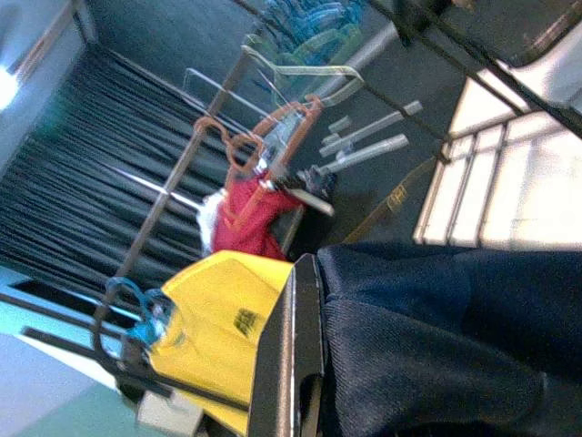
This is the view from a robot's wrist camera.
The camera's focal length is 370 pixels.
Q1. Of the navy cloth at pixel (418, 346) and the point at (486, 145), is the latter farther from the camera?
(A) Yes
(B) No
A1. A

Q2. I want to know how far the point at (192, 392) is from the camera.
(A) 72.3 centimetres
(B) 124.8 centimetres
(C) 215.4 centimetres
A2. A

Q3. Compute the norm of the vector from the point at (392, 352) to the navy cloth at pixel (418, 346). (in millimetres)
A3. 5 millimetres

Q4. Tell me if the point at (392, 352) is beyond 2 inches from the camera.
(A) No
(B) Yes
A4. B

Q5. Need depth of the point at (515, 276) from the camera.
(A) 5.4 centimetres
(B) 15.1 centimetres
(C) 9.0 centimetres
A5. C

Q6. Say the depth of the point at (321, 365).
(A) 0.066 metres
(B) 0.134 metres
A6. A

